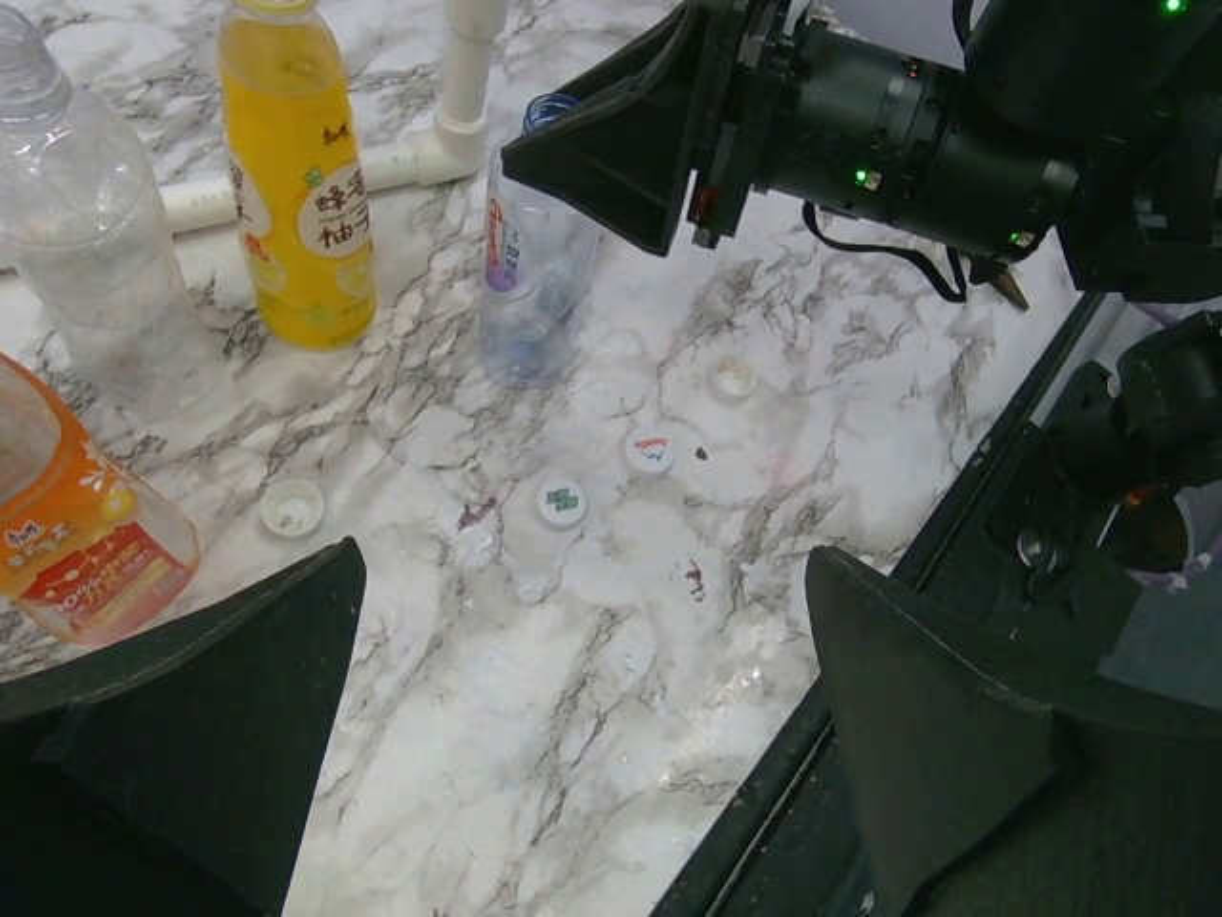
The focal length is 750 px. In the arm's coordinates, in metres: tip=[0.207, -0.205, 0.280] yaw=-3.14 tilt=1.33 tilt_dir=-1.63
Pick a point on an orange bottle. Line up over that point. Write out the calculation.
Orange bottle: at (100, 553)
Going straight down, the gripper lands at: (477, 721)
Offset right in the picture ≈ -0.146 m
Offset up in the picture ≈ 0.039 m
Picture right, in the arm's axes = (cos(yaw), sin(yaw)) = (cos(-3.14), sin(-3.14)) = (-1.000, -0.002)
Picture up, in the arm's axes = (-sin(yaw), cos(yaw)) = (0.002, -1.000)
Move = offset right * picture right + offset up * picture up = -0.146 * (-1.000, -0.002) + 0.039 * (0.002, -1.000) = (0.146, -0.039) m
Target = tip + move = (0.207, -0.205) + (0.146, -0.039) = (0.353, -0.244) m
Distance to move = sqrt(0.146^2 + (-0.039)^2) = 0.151 m
Lined up before moving (within 0.02 m)? 0.151 >= 0.02, so no
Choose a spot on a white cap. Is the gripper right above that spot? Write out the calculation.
White cap: at (291, 507)
Going straight down, the gripper lands at: (477, 721)
Offset right in the picture ≈ -0.108 m
Offset up in the picture ≈ 0.106 m
Picture right, in the arm's axes = (cos(yaw), sin(yaw)) = (cos(-3.14), sin(-3.14)) = (-1.000, -0.002)
Picture up, in the arm's axes = (-sin(yaw), cos(yaw)) = (0.002, -1.000)
Move = offset right * picture right + offset up * picture up = -0.108 * (-1.000, -0.002) + 0.106 * (0.002, -1.000) = (0.108, -0.106) m
Target = tip + move = (0.207, -0.205) + (0.108, -0.106) = (0.315, -0.311) m
Distance to move = sqrt(0.108^2 + (-0.106)^2) = 0.151 m
Lined up (within 0.02 m)? 0.151 >= 0.02, so no
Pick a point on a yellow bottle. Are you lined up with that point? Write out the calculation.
Yellow bottle: at (291, 132)
Going straight down, the gripper lands at: (477, 721)
Offset right in the picture ≈ -0.104 m
Offset up in the picture ≈ 0.205 m
Picture right, in the arm's axes = (cos(yaw), sin(yaw)) = (cos(-3.14), sin(-3.14)) = (-1.000, -0.002)
Picture up, in the arm's axes = (-sin(yaw), cos(yaw)) = (0.002, -1.000)
Move = offset right * picture right + offset up * picture up = -0.104 * (-1.000, -0.002) + 0.205 * (0.002, -1.000) = (0.104, -0.205) m
Target = tip + move = (0.207, -0.205) + (0.104, -0.205) = (0.311, -0.410) m
Distance to move = sqrt(0.104^2 + (-0.205)^2) = 0.230 m
Lined up (within 0.02 m)? 0.230 >= 0.02, so no
